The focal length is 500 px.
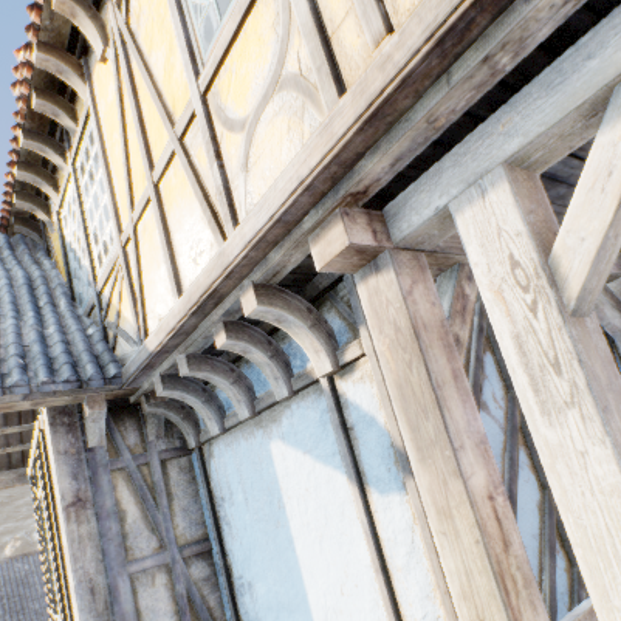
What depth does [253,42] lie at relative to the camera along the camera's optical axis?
8.37 feet

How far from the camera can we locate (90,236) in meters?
4.83

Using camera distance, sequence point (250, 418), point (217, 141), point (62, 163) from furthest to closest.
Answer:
point (62, 163)
point (250, 418)
point (217, 141)

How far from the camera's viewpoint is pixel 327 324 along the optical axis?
2.95 metres

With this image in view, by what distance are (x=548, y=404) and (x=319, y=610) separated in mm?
2223

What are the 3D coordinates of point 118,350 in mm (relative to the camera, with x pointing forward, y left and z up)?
(4297, 1696, -378)

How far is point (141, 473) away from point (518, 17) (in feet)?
13.4

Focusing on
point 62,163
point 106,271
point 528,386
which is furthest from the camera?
point 62,163

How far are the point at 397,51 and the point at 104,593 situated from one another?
4178 mm

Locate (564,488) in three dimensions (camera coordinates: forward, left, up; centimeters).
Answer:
(171, -90, -64)

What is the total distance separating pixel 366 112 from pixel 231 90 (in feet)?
3.63

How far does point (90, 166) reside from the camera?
4.73m

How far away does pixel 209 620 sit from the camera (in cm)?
393

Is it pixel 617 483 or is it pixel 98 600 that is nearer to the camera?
pixel 617 483

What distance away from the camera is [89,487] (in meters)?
4.01

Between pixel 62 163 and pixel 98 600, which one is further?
pixel 62 163

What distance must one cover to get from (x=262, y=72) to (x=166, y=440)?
128 inches

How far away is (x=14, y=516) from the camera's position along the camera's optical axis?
72.9 metres

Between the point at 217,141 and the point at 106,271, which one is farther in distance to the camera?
the point at 106,271

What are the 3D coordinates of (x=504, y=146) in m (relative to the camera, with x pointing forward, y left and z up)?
(1.97, -0.71, 0.58)

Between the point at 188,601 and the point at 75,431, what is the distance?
1.78m

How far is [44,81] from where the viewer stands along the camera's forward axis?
4835 mm

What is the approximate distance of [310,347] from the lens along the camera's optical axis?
9.56ft
